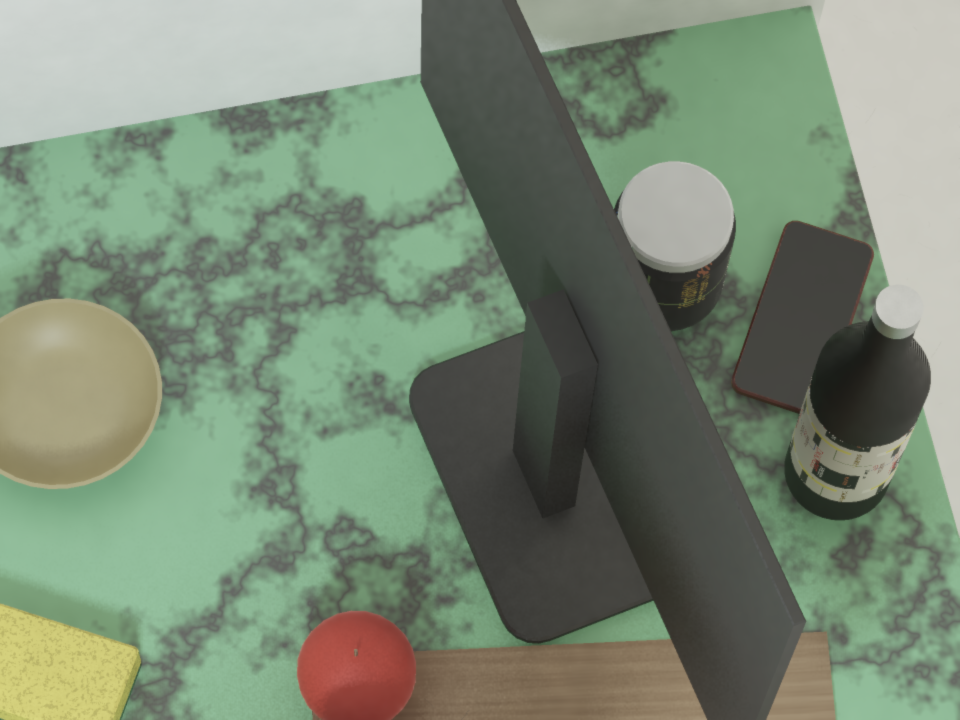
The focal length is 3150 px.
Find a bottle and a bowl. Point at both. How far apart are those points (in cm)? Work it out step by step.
Bottle: pixel (860, 410), depth ≈ 205.1 cm
Bowl: pixel (73, 393), depth ≈ 225.0 cm
Offset in the image plane ≈ 53.8 cm
Depth offset = 225.0 − 205.1 = 19.9 cm
Distance = √(offset in the image plane² + depth offset²) = √(53.8² + 19.9²) = 57.4 cm
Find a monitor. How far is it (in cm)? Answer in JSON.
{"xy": [584, 397], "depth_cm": 201.7}
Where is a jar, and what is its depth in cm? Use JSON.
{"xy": [679, 237], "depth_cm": 218.2}
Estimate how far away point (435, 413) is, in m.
2.24
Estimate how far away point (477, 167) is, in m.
2.13
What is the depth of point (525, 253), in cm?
207.4
